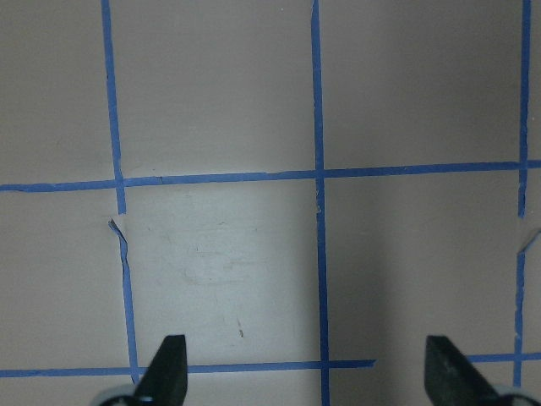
> How far is the point at (237, 288) from me, looking through this camera?
1) 28.1 cm
2) 48.5 cm
2
> How far is the point at (21, 177) from me, looking through this camera?
1) 136.9 cm
2) 80.6 cm
3) 47.5 cm
4) 232.3 cm
3
> For this image, determine the depth of the point at (201, 222).
1) 47.7 cm
2) 78.5 cm
3) 129.0 cm
1
